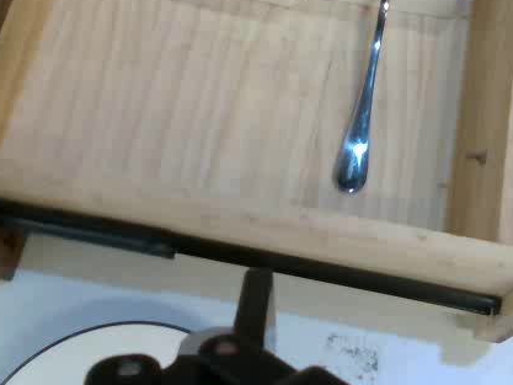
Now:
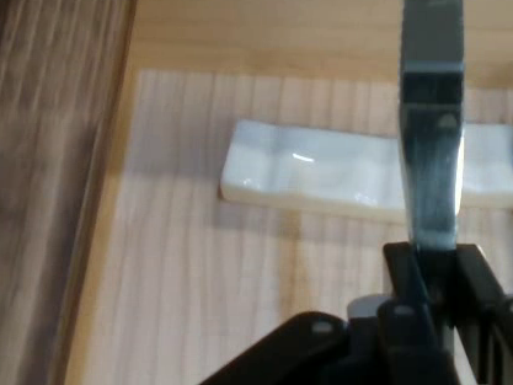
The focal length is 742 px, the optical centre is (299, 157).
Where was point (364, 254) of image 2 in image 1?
[250, 23]
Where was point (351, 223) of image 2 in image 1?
[243, 1]
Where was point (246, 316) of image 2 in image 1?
[154, 53]
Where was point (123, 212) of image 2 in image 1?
out of view
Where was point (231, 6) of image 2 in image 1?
out of view
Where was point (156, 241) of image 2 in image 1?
out of view
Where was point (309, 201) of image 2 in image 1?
out of view
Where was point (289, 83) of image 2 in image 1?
out of view
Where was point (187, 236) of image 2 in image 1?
out of view
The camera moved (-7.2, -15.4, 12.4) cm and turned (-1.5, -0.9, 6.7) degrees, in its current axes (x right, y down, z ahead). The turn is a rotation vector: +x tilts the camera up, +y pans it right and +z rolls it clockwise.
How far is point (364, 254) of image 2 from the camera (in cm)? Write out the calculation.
In image 1: (250, 23)
Lens distortion: small
Corrected for the turn = (250, 23) rotated by (1.5, 0.9, -6.7) degrees = (245, 9)
Parallax in y = 9 - 254 = -245 px
Pixels from centre = 9 - 157 = -148 px
Depth = (focal length · move down - pixels from centre · move ahead) / parallax = (742 · (-15.4) - (-148) · 12.4) / (-245) = (-11426.8 - (-1835.2)) / (-245) = -9591.6 / (-245) = 39.1 cm
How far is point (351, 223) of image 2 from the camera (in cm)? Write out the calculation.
In image 1: (243, 1)
Lens distortion: small
Corrected for the turn = (243, 1) rotated by (1.5, 0.9, -6.7) degrees = (235, -12)
Parallax in y = -12 - 223 = -235 px
Pixels from centre = -12 - 157 = -169 px
Depth = (focal length · move down - pixels from centre · move ahead) / parallax = (742 · (-15.4) - (-169) · 12.4) / (-235) = (-11426.8 - (-2095.6)) / (-235) = -9331.2 / (-235) = 39.7 cm
